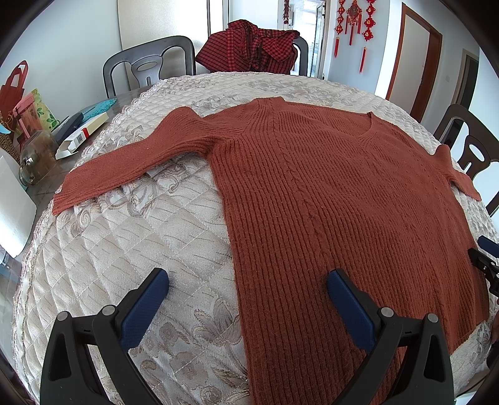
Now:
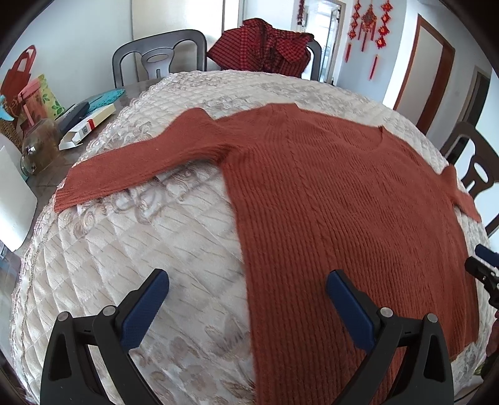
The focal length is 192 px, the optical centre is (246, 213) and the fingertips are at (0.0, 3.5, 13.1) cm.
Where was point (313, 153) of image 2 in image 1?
[300, 140]
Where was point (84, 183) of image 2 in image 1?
[80, 185]
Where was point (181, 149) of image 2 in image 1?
[170, 145]
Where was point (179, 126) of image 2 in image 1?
[167, 125]
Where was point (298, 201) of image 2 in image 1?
[284, 183]
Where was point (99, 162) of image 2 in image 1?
[94, 165]
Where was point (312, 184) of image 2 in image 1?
[299, 167]
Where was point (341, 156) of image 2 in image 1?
[328, 141]
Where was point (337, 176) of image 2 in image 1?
[324, 159]
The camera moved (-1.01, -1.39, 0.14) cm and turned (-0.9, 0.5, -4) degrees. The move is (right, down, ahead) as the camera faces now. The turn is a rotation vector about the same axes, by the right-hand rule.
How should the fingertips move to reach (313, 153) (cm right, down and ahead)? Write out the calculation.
In image 1: (300, 140)
Lens distortion: too large to triangulate
Depth by eye ≈ 18.7 cm
Right of the camera ≈ 7.2 cm
Down from the camera ≈ -6.3 cm
From the fingertips = (right, down, depth) - fingertips = (7.2, -6.3, 18.7) - (0.0, 3.5, 13.1) = (7.2, -9.8, 5.6) cm
Between the fingers? no
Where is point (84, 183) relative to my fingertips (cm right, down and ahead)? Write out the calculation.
In image 1: (80, 185)
Lens distortion: too large to triangulate
Depth by eye ≈ 14.5 cm
Right of the camera ≈ -16.7 cm
Down from the camera ≈ -3.2 cm
From the fingertips = (right, down, depth) - fingertips = (-16.7, -3.2, 14.5) - (0.0, 3.5, 13.1) = (-16.7, -6.7, 1.4) cm
Between the fingers? no
